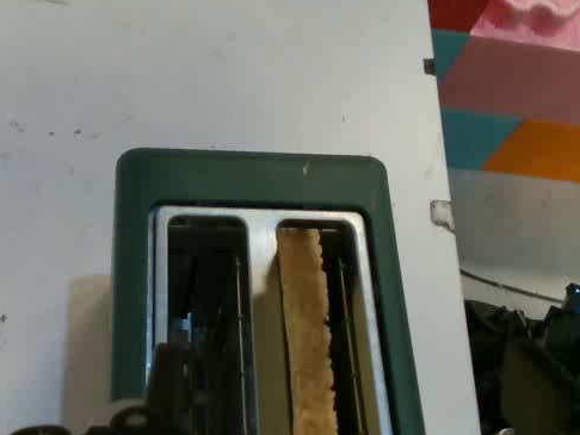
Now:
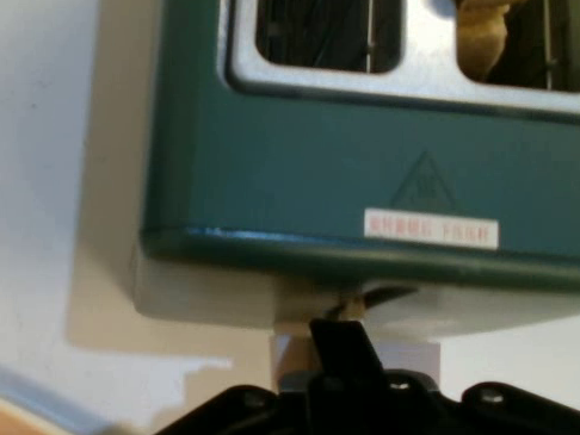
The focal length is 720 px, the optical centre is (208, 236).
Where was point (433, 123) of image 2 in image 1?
out of view
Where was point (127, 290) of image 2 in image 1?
out of view
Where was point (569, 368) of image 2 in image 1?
out of view
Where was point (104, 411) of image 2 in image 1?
out of view
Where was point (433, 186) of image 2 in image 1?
out of view
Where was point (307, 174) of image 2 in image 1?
out of view
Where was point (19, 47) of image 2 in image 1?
[1, 422]
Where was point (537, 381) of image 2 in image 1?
out of view
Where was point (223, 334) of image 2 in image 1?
out of view
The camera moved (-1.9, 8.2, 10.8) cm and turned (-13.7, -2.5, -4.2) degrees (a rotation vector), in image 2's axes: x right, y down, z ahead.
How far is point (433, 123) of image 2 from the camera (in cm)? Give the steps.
Match in image 1: out of view, so can't triangulate
Depth: about 16.4 cm
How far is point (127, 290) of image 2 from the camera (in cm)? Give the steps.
Match in image 1: out of view, so can't triangulate
Depth: about 31.0 cm
